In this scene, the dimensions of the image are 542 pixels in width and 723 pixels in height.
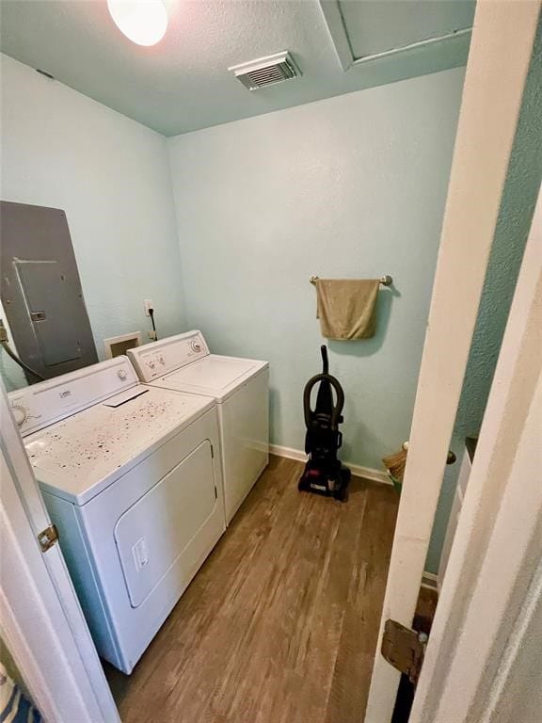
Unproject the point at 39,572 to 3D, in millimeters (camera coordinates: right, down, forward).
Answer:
(-533, 487, 681)

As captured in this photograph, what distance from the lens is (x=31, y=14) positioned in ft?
3.76

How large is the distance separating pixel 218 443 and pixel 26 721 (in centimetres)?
108

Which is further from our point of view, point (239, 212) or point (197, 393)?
point (239, 212)

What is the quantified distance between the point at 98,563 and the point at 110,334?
137 cm

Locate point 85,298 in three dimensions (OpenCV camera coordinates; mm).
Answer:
(-1123, -378, 1783)

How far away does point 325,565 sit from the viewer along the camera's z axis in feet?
5.36

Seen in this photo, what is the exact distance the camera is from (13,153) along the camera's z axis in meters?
1.41

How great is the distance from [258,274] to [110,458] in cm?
163

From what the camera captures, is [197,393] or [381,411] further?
[381,411]

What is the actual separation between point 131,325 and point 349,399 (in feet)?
5.52

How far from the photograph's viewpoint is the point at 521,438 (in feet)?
1.12

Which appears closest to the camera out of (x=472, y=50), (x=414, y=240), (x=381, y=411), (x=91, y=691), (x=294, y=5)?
(x=472, y=50)

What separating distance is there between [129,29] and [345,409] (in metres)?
2.26

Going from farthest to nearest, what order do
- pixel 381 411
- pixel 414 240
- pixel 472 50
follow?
1. pixel 381 411
2. pixel 414 240
3. pixel 472 50

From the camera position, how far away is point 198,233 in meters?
2.36

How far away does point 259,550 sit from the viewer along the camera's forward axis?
5.64 feet

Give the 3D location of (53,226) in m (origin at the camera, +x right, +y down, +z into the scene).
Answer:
(-1.17, -0.73, 1.59)

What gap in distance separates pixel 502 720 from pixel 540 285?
582mm

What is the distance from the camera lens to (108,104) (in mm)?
1758

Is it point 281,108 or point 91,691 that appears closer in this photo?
point 91,691

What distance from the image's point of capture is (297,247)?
82.4 inches

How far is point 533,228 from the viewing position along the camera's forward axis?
34 cm
